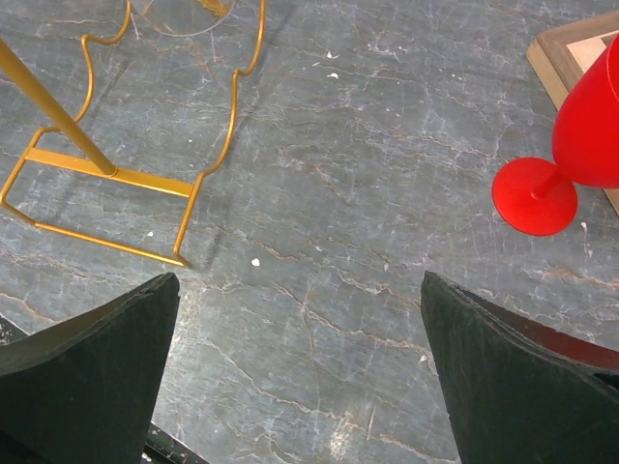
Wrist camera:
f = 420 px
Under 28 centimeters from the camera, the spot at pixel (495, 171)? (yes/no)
No.
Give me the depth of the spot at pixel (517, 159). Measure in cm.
Approx. 38.5 centimeters.
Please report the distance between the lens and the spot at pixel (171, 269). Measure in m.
Approx. 0.358 meters.
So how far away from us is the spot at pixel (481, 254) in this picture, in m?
Approx. 0.360 meters.
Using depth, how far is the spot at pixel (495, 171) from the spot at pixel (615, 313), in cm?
Approx. 15.2 centimeters.
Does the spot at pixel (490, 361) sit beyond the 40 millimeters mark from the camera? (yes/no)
Yes.
